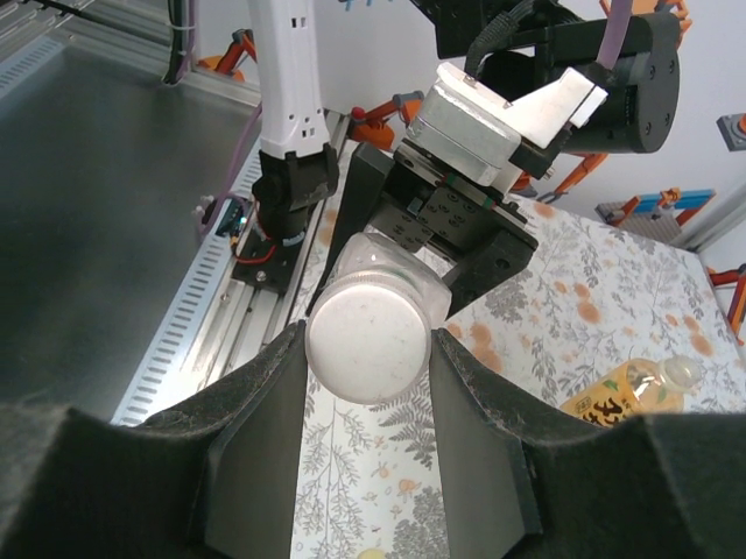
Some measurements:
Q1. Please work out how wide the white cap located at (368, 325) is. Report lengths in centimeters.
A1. About 3.7cm

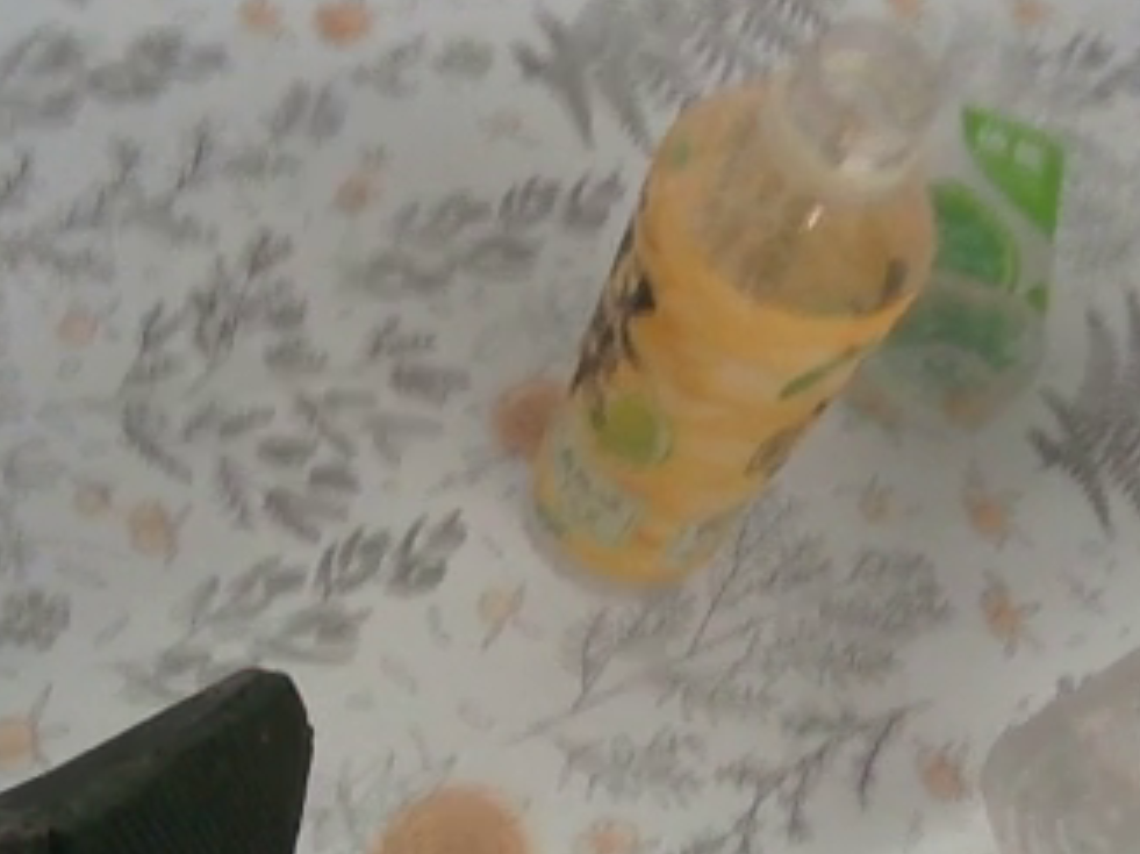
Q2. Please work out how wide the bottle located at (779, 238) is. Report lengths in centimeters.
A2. About 5.8cm

